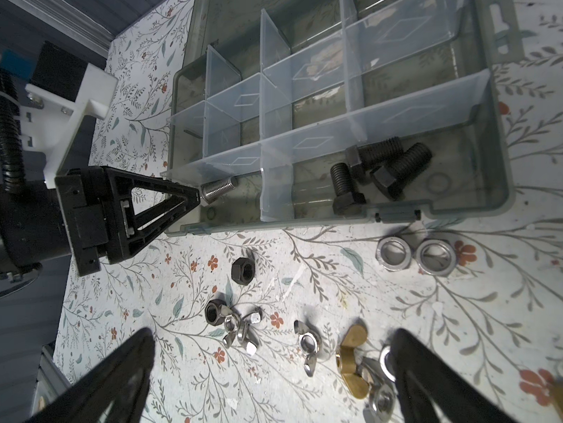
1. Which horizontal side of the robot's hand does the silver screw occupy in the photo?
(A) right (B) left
B
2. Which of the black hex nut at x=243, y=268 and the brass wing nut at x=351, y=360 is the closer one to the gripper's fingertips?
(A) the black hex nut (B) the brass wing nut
B
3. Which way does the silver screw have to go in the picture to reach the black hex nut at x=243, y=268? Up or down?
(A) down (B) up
A
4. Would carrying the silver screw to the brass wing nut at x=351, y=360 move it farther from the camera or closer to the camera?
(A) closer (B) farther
A
